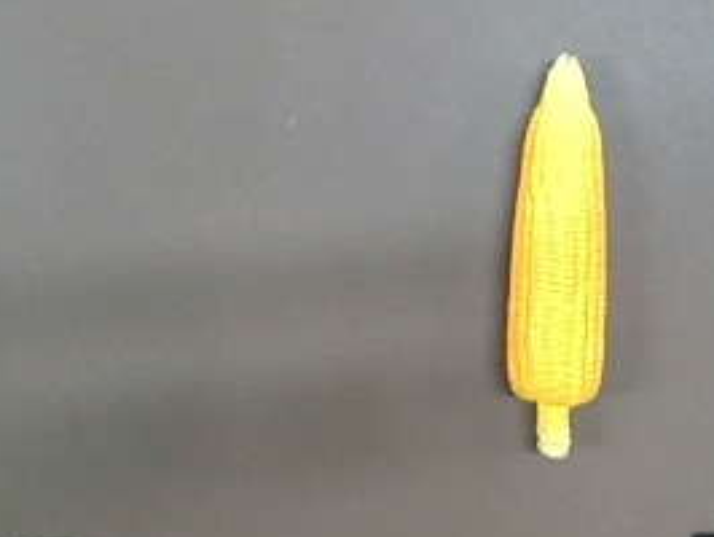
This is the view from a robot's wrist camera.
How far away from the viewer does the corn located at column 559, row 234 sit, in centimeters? Approximately 52.3 centimeters.
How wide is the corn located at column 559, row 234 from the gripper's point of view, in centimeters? Approximately 4.9 centimeters.
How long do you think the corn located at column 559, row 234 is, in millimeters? Approximately 210 millimeters.
